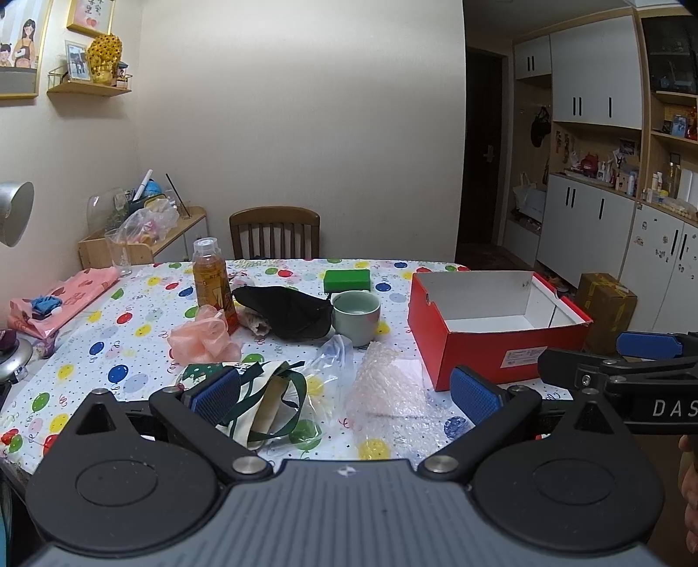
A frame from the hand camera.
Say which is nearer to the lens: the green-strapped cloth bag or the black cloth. The green-strapped cloth bag
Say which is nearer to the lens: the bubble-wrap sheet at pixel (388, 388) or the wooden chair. The bubble-wrap sheet
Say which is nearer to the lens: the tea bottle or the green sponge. The tea bottle
